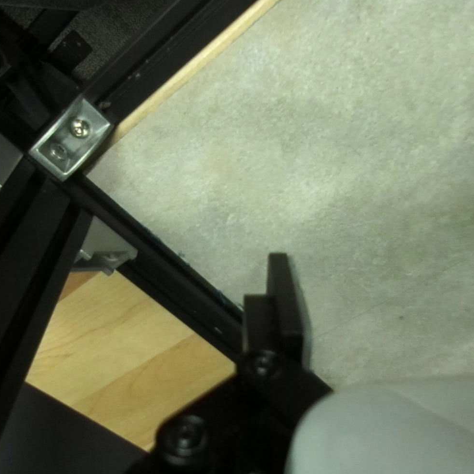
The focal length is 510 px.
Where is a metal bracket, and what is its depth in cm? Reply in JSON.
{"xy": [75, 136], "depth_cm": 23.0}
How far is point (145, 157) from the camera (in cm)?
24.3
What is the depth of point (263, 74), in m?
0.22
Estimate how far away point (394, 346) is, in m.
0.33
